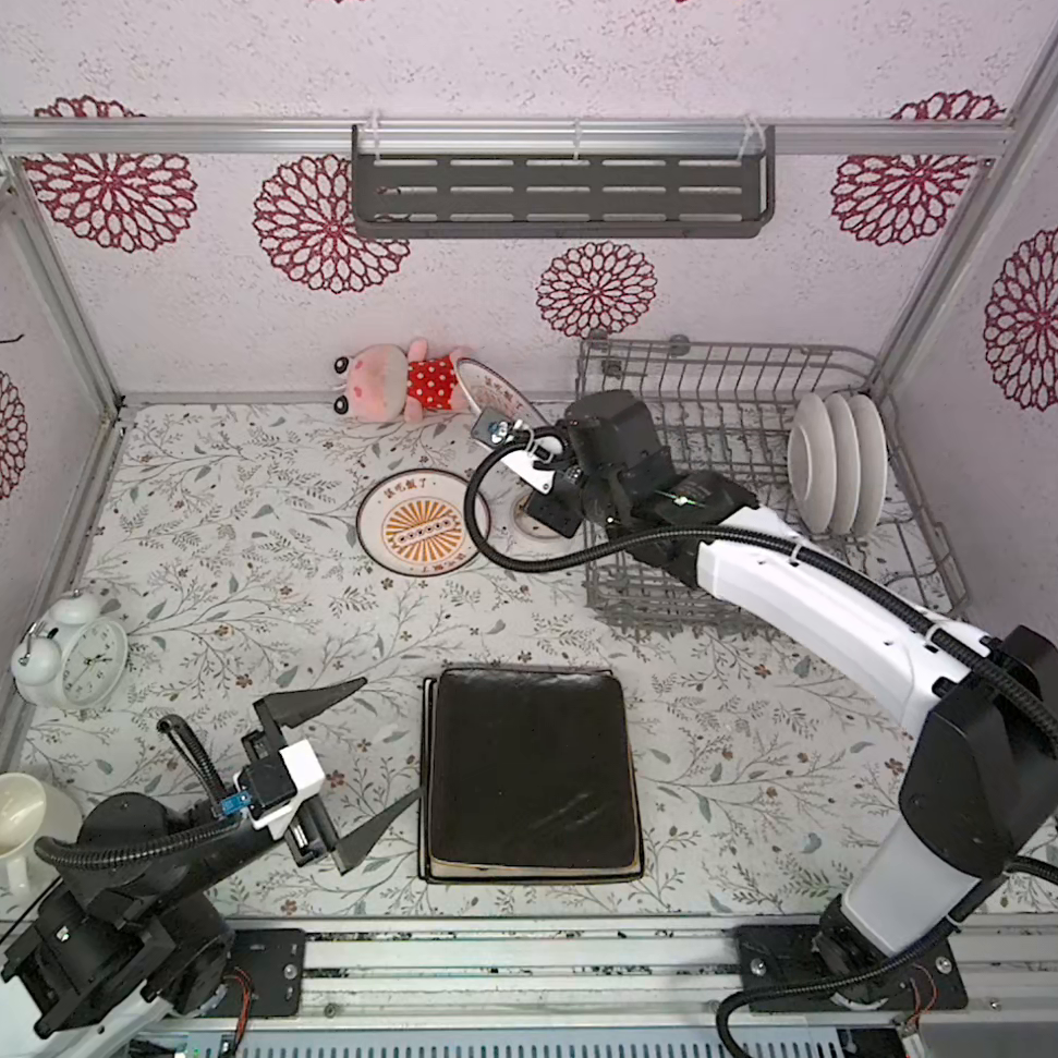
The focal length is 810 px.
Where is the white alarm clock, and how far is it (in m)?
(77, 657), 0.872 m
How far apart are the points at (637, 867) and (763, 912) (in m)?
0.137
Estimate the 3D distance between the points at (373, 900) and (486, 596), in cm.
36.7
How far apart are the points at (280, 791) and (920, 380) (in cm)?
110.9
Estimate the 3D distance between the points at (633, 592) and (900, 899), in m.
0.465
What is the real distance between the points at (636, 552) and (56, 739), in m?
0.686
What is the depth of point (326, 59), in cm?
89.8
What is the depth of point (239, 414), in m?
1.218
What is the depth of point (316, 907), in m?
0.791
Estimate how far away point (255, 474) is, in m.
1.144
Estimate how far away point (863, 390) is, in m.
1.190
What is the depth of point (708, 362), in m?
1.209
